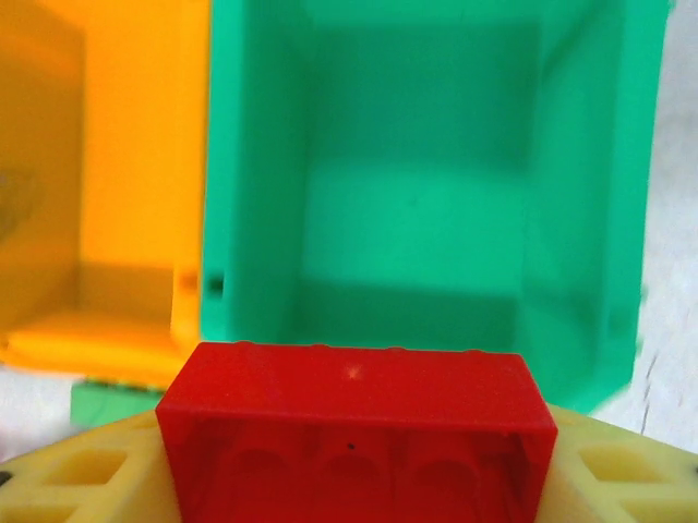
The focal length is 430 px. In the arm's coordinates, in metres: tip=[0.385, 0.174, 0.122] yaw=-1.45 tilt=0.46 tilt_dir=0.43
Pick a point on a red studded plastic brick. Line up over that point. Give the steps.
Red studded plastic brick: pixel (289, 435)
Where the gripper would land: (350, 424)
Offset right in the picture ≈ -0.004 m
Offset up in the picture ≈ 0.010 m, after correcting for the viewing angle (in raw pixels, the point is below the landing spot)
Picture right, in the arm's axes = (cos(yaw), sin(yaw)) = (cos(-1.45), sin(-1.45)) = (0.121, -0.993)
Picture up, in the arm's axes = (-sin(yaw), cos(yaw)) = (0.993, 0.121)
Move = offset right × picture right + offset up × picture up = -0.004 × (0.121, -0.993) + 0.010 × (0.993, 0.121) = (0.009, 0.005) m
Target = tip + move = (0.385, 0.174) + (0.009, 0.005) = (0.394, 0.179) m
Length of the move = √(0.009² + 0.005²) = 0.010 m
Lined up before the move (within 0.02 m)? 0.010 < 0.02, so yes
